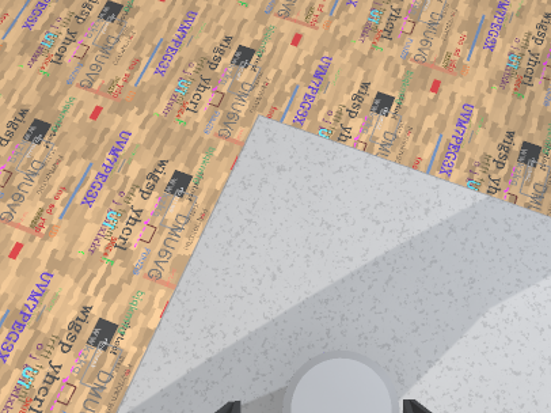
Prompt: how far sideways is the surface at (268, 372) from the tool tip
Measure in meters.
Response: 0.037 meters left

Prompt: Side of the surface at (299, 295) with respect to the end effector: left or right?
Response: left

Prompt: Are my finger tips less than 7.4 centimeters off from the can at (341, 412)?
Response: no

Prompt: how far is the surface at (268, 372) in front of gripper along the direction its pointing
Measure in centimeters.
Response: 20.7 centimeters

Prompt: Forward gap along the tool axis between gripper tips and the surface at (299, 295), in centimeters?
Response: 23.6 centimeters

